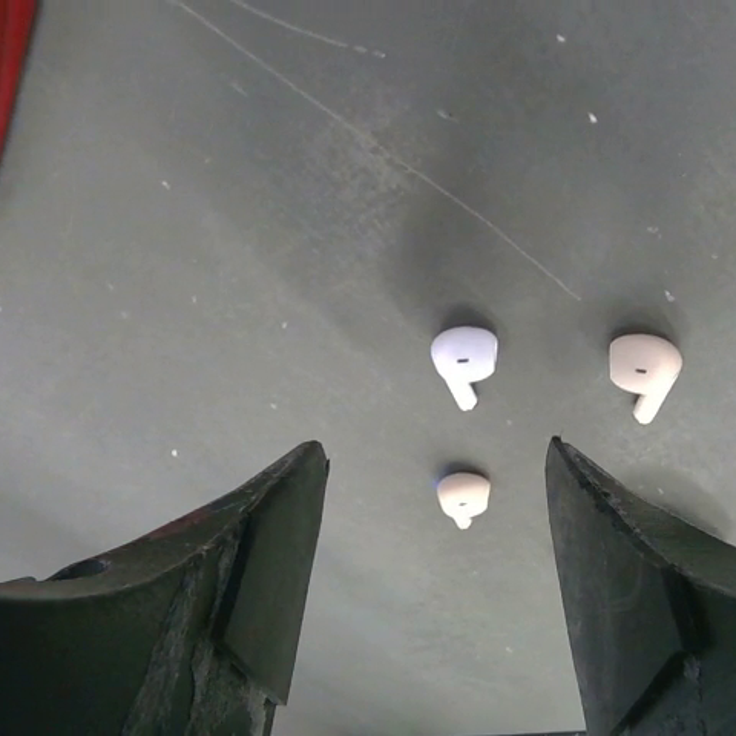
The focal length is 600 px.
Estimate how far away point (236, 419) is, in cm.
21.7
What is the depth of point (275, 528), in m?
0.102
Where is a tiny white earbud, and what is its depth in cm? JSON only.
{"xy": [462, 491], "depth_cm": 20.2}
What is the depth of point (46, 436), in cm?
25.2
